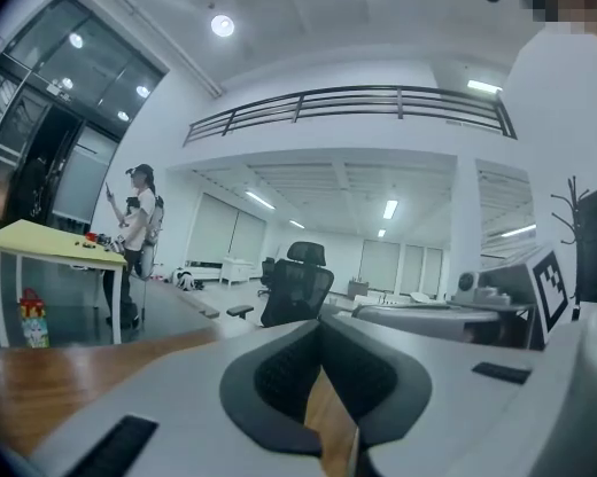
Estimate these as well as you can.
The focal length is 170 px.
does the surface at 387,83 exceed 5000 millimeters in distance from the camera No
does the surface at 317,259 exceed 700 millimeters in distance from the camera Yes
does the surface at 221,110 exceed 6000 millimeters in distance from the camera No
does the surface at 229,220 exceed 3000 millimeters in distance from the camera Yes
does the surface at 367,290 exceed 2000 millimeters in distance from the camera Yes
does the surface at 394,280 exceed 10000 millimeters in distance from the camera No
